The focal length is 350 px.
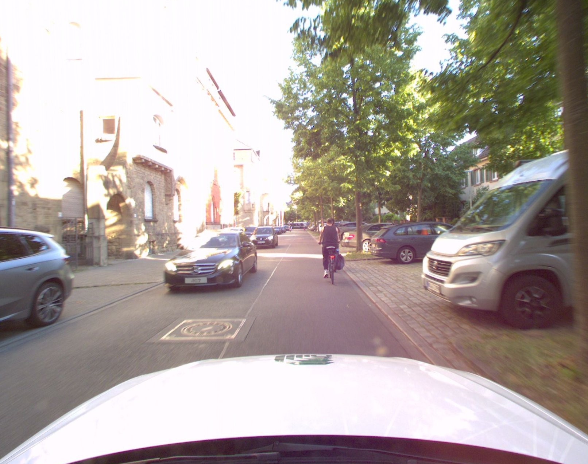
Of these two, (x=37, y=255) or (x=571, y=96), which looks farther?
(x=37, y=255)

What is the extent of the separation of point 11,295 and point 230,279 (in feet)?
14.7

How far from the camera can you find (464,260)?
4912 millimetres

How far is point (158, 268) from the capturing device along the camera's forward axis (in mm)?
13702

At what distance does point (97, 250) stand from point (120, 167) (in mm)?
4115

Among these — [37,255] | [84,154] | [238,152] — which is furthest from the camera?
[238,152]

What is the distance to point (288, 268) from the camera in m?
12.8

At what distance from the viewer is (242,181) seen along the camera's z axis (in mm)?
59306

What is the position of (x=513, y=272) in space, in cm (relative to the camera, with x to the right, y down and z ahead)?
(309, 57, 496)

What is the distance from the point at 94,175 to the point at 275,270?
27.6 feet

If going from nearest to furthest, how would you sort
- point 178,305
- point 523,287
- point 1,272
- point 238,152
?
point 523,287, point 1,272, point 178,305, point 238,152

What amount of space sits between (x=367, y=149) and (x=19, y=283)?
1268 centimetres

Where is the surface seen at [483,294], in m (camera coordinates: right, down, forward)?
(2.54, 0.83, 4.74)

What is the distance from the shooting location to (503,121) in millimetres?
4560

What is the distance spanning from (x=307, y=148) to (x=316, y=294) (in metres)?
8.78

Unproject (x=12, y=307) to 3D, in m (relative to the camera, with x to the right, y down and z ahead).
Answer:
(-4.06, 1.08, 5.20)

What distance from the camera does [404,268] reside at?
10981 millimetres

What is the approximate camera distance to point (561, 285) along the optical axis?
4613mm

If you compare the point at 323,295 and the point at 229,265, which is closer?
the point at 323,295

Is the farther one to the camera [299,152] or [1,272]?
[299,152]

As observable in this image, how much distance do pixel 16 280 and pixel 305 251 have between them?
15.9 m

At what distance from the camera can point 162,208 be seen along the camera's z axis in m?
20.7

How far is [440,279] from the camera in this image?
5380 mm
